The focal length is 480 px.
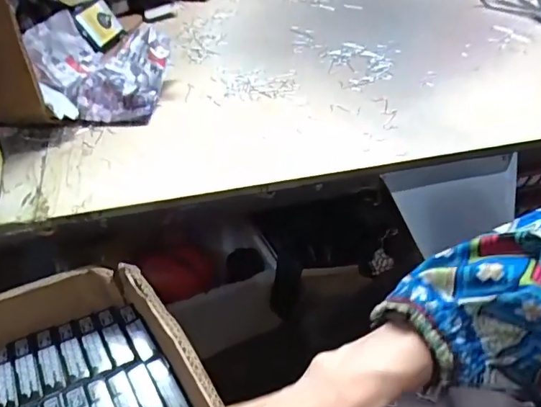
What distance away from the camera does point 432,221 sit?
51.8cm

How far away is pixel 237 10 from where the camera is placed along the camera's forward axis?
0.789m

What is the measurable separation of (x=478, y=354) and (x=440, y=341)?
0.077ft

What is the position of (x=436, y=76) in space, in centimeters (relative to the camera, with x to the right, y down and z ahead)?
(20.4, -15.5, 60.9)

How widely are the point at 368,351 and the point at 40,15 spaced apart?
603mm

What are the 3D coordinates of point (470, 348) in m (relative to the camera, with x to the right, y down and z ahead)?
(0.114, 0.083, 0.277)

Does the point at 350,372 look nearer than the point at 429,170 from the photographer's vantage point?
Yes

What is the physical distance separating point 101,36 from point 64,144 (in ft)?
0.699

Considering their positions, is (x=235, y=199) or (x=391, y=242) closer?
(x=235, y=199)

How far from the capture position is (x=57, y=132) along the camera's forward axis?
51.9cm

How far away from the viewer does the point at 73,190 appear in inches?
17.86

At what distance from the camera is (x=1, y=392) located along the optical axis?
0.408 metres

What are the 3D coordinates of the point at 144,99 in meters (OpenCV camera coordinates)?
(-0.144, -0.119, 0.554)

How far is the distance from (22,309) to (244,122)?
0.312 metres

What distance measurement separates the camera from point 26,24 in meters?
0.590

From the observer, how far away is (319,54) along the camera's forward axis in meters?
0.661

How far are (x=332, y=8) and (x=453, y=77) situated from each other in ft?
0.934

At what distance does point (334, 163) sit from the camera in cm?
56.0

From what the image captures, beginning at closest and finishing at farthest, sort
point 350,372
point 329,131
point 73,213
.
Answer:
point 350,372 < point 73,213 < point 329,131

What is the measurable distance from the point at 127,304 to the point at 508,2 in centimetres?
73.8

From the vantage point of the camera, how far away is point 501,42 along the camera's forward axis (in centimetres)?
69.2

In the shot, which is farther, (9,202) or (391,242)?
(391,242)

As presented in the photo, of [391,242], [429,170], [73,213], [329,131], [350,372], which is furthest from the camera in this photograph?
[391,242]
